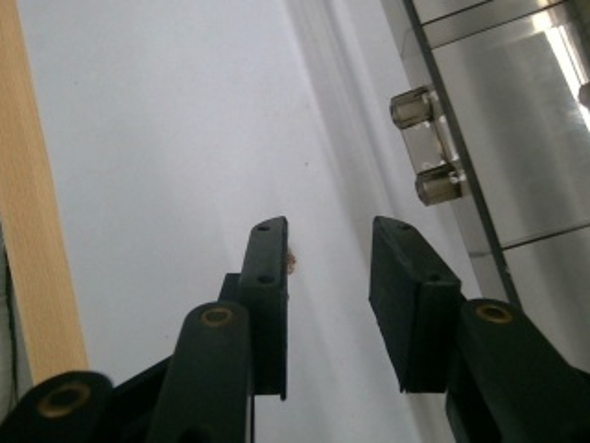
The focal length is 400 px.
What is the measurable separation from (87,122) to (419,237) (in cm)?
15.7

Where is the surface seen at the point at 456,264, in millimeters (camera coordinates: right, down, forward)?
(63, 17, 157)

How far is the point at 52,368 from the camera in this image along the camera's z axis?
0.620 feet

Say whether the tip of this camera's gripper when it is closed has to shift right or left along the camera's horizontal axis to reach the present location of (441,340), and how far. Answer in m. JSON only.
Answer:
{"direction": "right", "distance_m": 0.018}

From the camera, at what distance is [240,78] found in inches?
6.83

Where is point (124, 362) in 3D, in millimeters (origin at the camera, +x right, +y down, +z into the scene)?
(-71, 59, 165)

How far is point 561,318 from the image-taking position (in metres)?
0.151

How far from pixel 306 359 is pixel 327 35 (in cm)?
13.5

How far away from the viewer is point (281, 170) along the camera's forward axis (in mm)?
167

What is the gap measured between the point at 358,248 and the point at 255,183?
0.165 feet

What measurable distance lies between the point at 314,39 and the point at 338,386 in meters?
0.144

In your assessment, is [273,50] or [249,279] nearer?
[249,279]

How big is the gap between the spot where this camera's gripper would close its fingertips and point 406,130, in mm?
45

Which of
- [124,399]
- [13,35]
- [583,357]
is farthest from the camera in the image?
[13,35]

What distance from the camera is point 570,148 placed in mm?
158

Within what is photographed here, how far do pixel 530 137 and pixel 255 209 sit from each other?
0.376 ft

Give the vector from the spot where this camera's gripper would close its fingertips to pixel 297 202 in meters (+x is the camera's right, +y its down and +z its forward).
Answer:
(-0.008, -0.017, 0.053)

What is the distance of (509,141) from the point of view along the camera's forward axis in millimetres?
160

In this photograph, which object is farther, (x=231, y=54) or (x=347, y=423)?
(x=231, y=54)

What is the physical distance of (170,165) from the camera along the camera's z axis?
0.565 feet

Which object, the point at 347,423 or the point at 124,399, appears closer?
the point at 124,399

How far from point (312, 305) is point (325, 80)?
0.309 feet

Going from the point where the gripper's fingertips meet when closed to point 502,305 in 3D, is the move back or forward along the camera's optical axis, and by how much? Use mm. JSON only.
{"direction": "back", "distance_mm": 41}

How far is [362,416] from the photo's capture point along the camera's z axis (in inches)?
6.04

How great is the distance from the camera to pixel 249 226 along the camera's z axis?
0.166 metres

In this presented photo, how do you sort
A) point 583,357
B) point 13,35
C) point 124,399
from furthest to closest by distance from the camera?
point 13,35 > point 583,357 > point 124,399

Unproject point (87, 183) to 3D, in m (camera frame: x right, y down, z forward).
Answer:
(-0.091, -0.017, 0.175)
